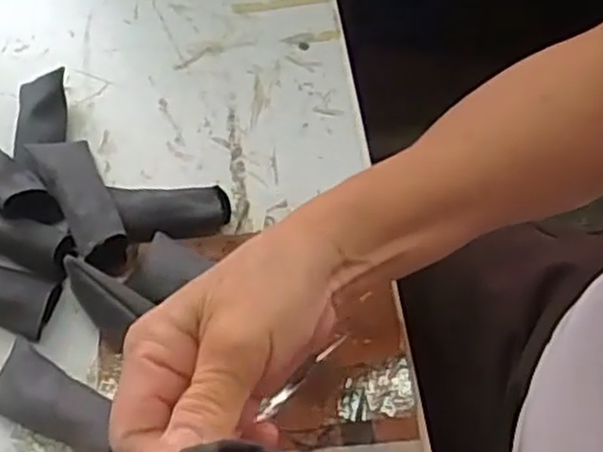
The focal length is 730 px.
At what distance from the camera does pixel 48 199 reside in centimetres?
46.5

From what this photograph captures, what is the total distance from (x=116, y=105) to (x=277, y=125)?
0.396 ft

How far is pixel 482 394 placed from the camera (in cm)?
49.8

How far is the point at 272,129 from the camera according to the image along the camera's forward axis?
1.692 feet

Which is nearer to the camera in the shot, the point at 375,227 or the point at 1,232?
the point at 375,227

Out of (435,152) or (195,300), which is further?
(435,152)

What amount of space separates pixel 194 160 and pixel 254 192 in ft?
0.17

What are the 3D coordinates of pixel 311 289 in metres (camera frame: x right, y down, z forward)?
(0.003, 0.024, 0.290)

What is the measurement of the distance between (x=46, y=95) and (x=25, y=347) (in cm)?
17.7

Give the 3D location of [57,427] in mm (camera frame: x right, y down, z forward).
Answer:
(-135, 109, 408)

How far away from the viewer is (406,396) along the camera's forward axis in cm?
42.9

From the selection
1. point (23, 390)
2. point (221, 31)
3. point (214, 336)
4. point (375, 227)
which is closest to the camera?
point (214, 336)

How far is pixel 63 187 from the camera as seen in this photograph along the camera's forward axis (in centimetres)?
45.1

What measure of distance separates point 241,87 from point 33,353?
23.4 cm

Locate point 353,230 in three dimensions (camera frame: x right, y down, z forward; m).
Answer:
(0.021, 0.001, 0.314)

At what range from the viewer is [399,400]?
0.43 metres

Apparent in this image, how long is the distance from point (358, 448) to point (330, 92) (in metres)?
0.24

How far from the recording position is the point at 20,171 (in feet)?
1.56

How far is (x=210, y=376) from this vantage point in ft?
0.88

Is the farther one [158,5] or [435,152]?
[158,5]

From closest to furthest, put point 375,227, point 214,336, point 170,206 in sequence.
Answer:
point 214,336
point 375,227
point 170,206

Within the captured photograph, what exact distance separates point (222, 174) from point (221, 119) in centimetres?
4.4

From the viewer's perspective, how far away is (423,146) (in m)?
0.34
